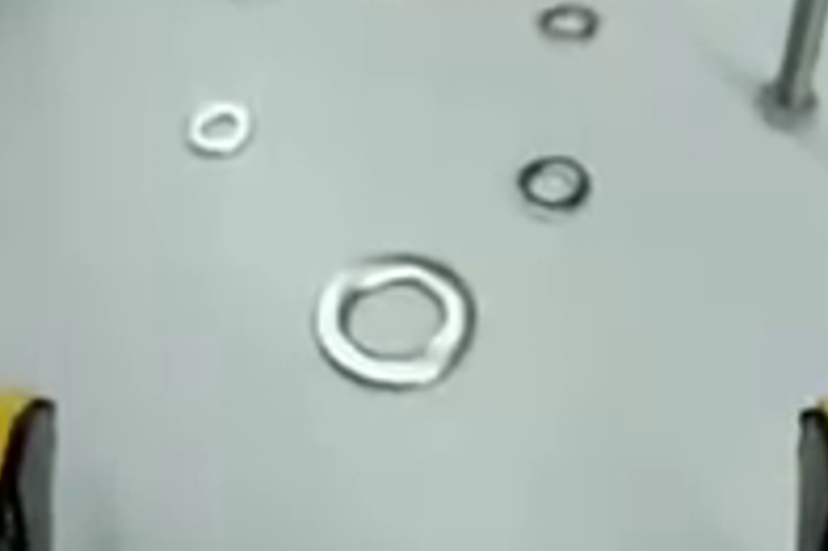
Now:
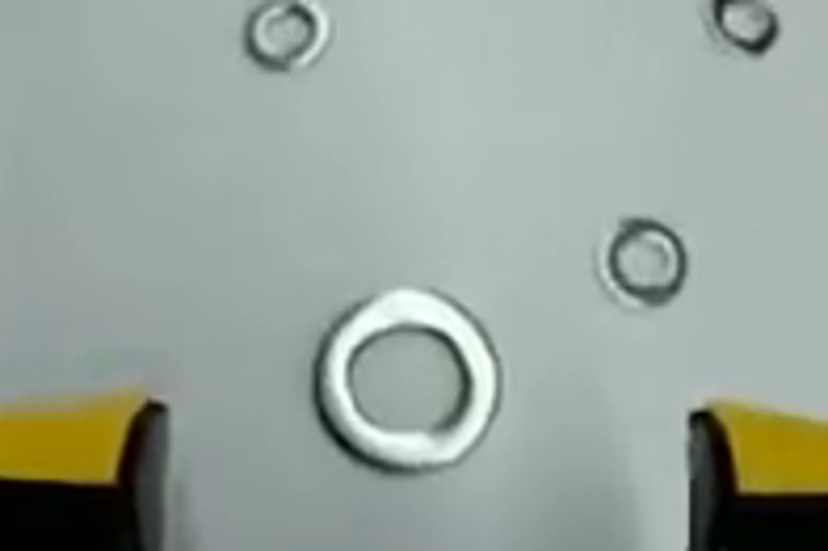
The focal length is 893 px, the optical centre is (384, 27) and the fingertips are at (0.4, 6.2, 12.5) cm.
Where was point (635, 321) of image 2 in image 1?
[556, 226]
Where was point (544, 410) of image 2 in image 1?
[510, 312]
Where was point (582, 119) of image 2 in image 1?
[466, 116]
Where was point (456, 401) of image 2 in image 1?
[437, 322]
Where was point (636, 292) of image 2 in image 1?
[551, 206]
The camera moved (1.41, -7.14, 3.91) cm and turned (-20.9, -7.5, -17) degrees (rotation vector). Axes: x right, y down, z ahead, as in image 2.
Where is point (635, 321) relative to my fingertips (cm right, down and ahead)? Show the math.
Same point in image 1: (556, 226)
Lens distortion: large, but it has little effect on this depth
With the camera's turn undone = (556, 226) rotated by (20.9, 7.5, 17) degrees = (656, -39)
Disparity in y = -39 - 321 = -360 px
Pixels from centre = -39 - 27 = -66 px
Depth = (focal length * move down - pixels from centre * move ahead) / disparity = (893 * (-7.14) - (-66) * 3.91) / (-360) = (-6376.02 - (-258.06)) / (-360) = -6117.96 / (-360) = 17.0 cm
Right of the camera ≈ 5.1 cm
Down from the camera ≈ 6.0 cm
From the fingertips = (right, down, depth) - fingertips = (5.1, 6.0, 17.0) - (0.4, 6.2, 12.5) = (4.7, -0.2, 4.5) cm
Between the fingers? no
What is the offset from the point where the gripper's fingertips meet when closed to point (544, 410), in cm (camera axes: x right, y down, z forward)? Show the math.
Same point in image 1: (510, 312)
Lens distortion: large, but it has little effect on this depth
With the camera's turn undone = (510, 312) rotated by (20.9, 7.5, 17) degrees = (582, 24)
Disparity in y = 24 - 410 = -386 px
Pixels from centre = 24 - 27 = -3 px
Depth = (focal length * move down - pixels from centre * move ahead) / disparity = (893 * (-7.14) - (-3) * 3.91) / (-386) = (-6376.02 - (-11.73)) / (-386) = -6364.29 / (-386) = 16.5 cm
Right of the camera ≈ 3.2 cm
Down from the camera ≈ 7.6 cm
From the fingertips = (right, down, depth) - fingertips = (3.2, 7.6, 16.5) - (0.4, 6.2, 12.5) = (2.8, 1.4, 4.0) cm
Between the fingers? no
